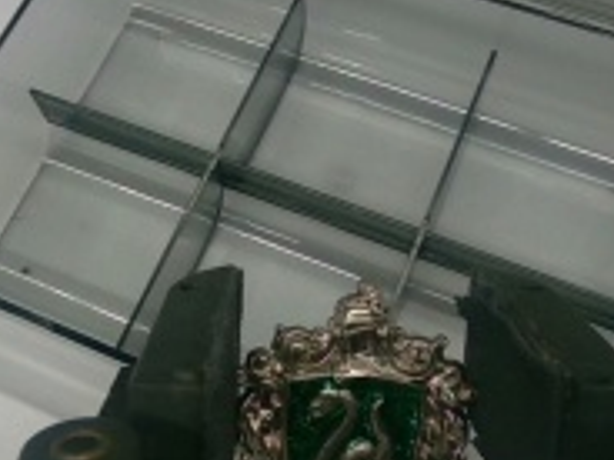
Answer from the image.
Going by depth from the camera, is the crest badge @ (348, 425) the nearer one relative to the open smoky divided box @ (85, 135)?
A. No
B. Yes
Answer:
B
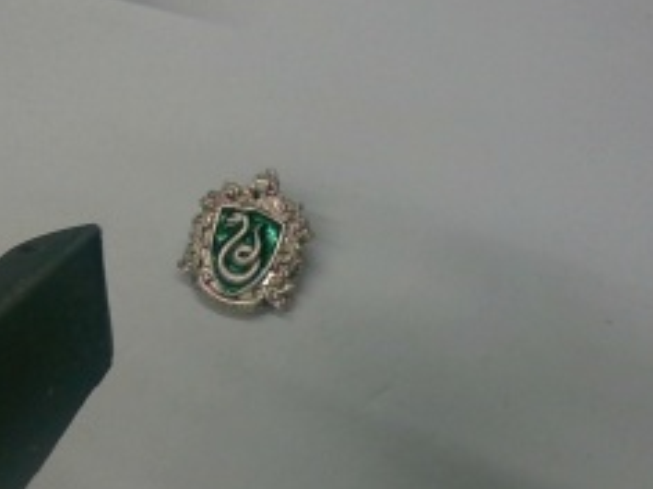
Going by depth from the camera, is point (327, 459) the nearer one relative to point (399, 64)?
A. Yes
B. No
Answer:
A
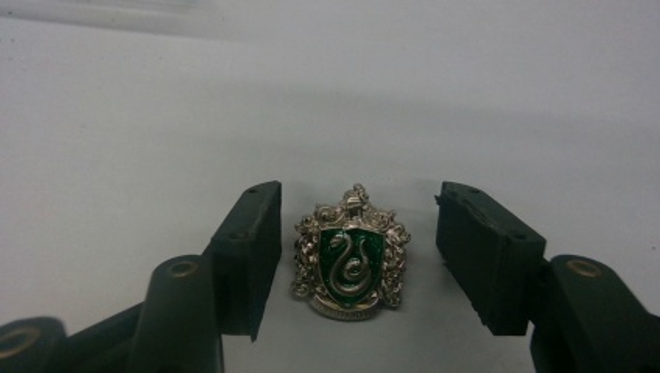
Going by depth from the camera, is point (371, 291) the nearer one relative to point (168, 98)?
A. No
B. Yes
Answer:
B
